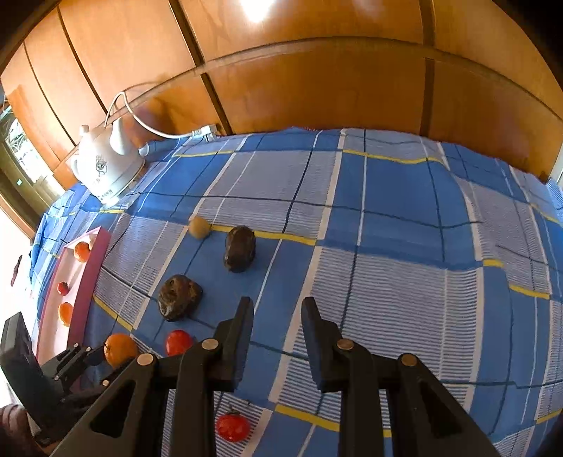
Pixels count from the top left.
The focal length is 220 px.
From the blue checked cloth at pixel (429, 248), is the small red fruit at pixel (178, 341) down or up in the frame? Down
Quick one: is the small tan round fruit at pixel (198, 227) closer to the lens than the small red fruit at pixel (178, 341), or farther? Farther
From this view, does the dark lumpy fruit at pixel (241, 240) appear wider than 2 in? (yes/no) No
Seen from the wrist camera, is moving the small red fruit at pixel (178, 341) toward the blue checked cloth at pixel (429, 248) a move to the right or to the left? Right
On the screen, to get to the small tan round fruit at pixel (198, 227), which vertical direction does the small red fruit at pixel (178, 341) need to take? Up
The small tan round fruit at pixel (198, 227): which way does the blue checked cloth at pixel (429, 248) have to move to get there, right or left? Left
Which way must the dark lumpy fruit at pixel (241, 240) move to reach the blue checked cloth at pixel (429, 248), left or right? Right
